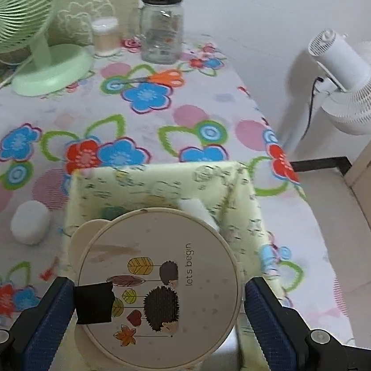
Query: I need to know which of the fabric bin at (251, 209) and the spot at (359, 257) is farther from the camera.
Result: I'd go with the spot at (359, 257).
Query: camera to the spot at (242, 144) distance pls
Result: About 38.7 cm from the camera.
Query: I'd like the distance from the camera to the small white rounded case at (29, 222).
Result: Looks like 27.7 cm.
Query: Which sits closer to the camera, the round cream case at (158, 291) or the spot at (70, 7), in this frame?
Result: That's the round cream case at (158, 291).
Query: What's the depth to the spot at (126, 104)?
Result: That's 42.1 cm.
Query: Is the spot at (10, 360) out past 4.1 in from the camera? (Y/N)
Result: N.
